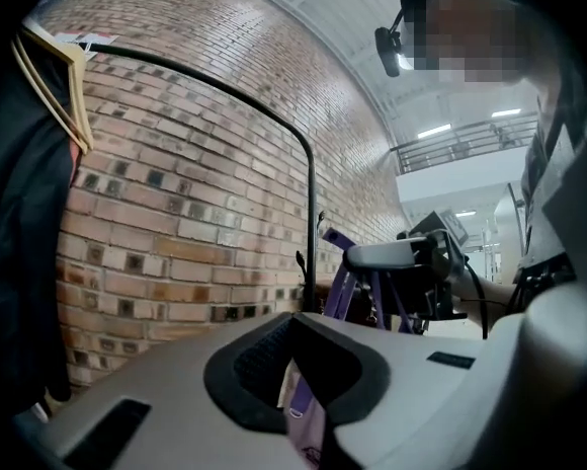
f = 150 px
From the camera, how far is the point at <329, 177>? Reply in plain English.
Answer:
Maybe 95.1 centimeters.
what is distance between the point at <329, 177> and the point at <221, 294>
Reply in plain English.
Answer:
About 89.0 centimeters, straight-line.
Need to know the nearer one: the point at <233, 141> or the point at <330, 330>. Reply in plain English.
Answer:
Closer: the point at <330, 330>
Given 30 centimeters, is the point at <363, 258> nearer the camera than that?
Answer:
yes
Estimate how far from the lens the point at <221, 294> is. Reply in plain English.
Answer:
About 44.3 centimeters from the camera.
